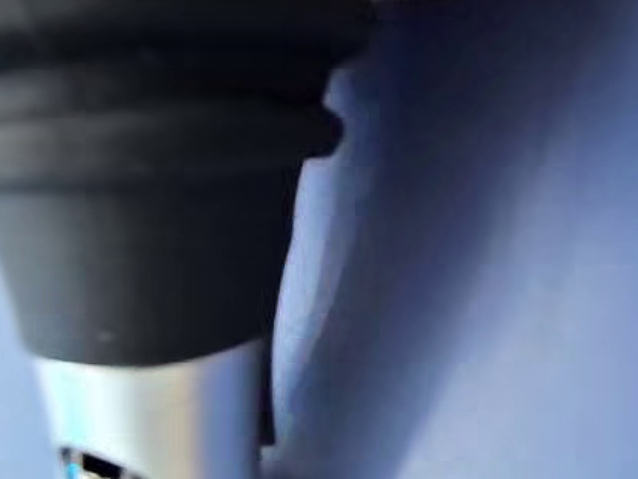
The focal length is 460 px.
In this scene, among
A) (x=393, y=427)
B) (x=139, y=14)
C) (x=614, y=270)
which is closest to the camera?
(x=139, y=14)

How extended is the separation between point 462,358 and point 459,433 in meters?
0.016

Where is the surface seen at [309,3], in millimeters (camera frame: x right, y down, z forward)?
(-1, -32, 65)

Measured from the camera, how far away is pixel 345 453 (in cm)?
10.9

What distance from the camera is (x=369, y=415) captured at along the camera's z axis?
108 millimetres

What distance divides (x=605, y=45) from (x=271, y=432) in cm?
10.1

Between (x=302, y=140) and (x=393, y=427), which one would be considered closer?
(x=302, y=140)

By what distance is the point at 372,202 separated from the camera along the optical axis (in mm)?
121

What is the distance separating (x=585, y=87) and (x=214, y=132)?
78 mm

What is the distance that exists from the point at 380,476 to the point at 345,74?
10.1cm

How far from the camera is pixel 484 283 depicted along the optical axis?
98 mm

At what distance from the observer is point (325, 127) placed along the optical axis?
7.1 cm

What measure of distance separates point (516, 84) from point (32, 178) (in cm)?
9.4

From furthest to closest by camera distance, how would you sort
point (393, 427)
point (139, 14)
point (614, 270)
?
point (393, 427), point (614, 270), point (139, 14)

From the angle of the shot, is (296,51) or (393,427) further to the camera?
(393,427)

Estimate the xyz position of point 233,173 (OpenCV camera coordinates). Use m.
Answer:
(-0.011, -0.009, 0.062)

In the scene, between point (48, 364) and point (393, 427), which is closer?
point (48, 364)

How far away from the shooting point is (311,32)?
0.218 ft

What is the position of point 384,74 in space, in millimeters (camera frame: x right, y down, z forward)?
(18, -45, 127)

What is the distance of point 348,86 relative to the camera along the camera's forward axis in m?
0.124

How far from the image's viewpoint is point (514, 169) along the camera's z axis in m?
0.099

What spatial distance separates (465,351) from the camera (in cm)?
9.7

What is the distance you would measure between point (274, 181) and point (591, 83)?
2.79 inches
